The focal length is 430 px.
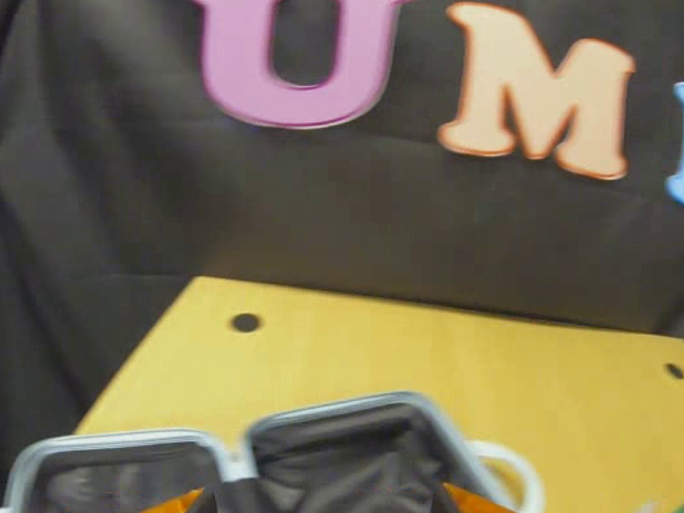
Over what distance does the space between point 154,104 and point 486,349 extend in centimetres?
72.3

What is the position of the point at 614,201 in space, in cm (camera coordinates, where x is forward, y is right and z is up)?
(61.3, 47.1, 13.1)

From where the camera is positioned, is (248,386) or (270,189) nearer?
(248,386)

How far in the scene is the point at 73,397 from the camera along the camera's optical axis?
826 mm

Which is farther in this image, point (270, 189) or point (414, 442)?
point (270, 189)

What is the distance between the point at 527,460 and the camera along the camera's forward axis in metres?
0.422

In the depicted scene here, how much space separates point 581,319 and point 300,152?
0.637 meters

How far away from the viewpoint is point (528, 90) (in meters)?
0.547

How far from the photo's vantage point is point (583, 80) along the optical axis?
52.3 cm

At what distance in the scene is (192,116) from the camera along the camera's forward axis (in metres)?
0.617

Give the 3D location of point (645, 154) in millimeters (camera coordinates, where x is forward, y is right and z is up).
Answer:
(565, 520, 229)

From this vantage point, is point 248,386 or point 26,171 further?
point 26,171

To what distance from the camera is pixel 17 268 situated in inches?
26.92

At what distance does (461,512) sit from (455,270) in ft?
2.081

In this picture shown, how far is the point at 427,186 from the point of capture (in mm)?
644

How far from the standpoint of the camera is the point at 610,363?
0.632 meters

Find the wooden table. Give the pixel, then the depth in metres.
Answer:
[537,382], 0.574 metres

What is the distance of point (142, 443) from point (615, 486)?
0.569 m
